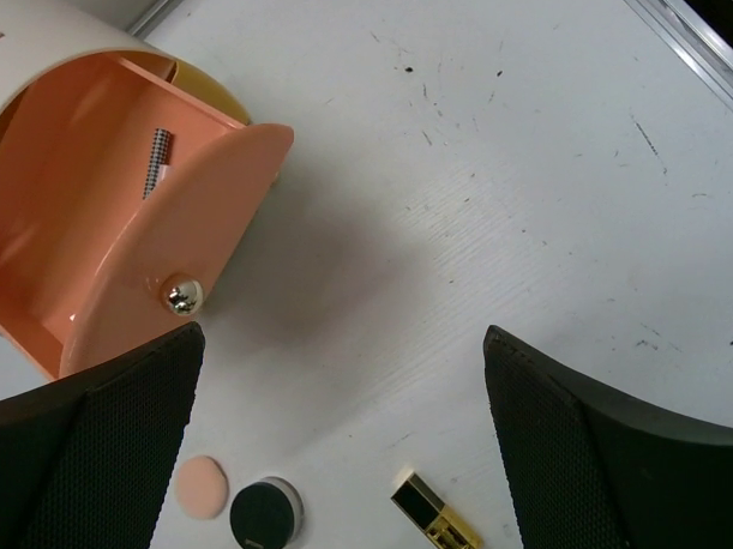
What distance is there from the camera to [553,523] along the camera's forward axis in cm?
9.5

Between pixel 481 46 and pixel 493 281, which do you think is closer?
pixel 493 281

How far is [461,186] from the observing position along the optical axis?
0.41 meters

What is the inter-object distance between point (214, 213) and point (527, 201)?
0.26 m

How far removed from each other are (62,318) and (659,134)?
17.75 inches

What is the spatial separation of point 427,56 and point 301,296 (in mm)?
251

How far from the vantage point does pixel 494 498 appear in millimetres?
370

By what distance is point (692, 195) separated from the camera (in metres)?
0.35

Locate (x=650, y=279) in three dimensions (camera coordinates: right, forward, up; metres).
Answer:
(0.213, 0.351, -0.004)

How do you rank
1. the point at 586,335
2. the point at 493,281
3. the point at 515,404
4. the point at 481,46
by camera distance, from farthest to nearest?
the point at 481,46
the point at 493,281
the point at 586,335
the point at 515,404

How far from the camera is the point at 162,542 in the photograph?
1.551ft

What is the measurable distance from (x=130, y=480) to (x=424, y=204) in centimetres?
34.9

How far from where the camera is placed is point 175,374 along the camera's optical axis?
0.417ft

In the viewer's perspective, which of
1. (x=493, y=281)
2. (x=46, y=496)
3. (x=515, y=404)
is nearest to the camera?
(x=46, y=496)

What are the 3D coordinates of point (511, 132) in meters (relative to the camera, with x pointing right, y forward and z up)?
(0.123, 0.399, 0.120)

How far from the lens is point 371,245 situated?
43.0 centimetres

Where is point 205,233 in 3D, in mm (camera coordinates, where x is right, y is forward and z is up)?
(-87, 255, 22)

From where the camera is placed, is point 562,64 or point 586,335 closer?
point 586,335

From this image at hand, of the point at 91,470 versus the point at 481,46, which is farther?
the point at 481,46

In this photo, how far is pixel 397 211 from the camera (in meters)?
0.42

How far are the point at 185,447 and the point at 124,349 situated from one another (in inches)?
10.74

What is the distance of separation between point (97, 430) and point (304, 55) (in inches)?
18.30

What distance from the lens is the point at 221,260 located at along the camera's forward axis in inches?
10.90
